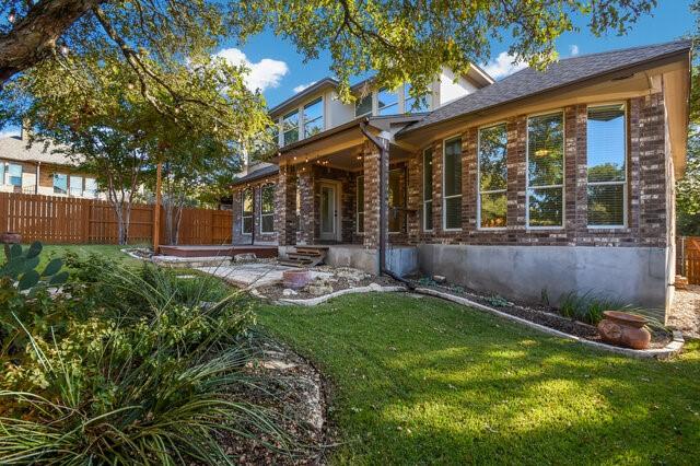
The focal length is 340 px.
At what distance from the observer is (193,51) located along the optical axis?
5914 mm

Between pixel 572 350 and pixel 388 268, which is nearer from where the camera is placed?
pixel 572 350

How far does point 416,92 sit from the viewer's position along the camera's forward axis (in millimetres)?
5438

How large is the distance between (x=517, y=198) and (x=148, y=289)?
6611mm

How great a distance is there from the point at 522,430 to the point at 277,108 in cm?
1637

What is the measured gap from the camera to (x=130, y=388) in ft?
6.35

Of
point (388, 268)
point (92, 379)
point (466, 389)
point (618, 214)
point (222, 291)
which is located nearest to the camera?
point (92, 379)

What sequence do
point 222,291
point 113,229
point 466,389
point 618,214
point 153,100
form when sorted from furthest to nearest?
point 113,229, point 618,214, point 153,100, point 222,291, point 466,389

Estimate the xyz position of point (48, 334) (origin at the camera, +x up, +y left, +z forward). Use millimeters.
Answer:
(-664, 1978, 2254)

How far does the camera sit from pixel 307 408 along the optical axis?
237 centimetres

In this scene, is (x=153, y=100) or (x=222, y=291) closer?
(x=222, y=291)

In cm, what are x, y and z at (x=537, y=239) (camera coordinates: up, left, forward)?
(-12, -369, 675)

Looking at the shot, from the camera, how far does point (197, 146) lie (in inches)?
267

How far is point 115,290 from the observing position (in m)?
2.98

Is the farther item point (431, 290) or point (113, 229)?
point (113, 229)

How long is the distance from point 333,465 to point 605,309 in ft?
19.3

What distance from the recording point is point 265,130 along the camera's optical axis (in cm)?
589

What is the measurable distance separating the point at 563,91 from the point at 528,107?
0.78 meters

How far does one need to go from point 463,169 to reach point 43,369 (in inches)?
305

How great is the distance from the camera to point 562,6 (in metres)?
4.47

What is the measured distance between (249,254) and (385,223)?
5.03 metres

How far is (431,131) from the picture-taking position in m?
8.18

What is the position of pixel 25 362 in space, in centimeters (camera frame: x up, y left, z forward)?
(-73, 183, 194)
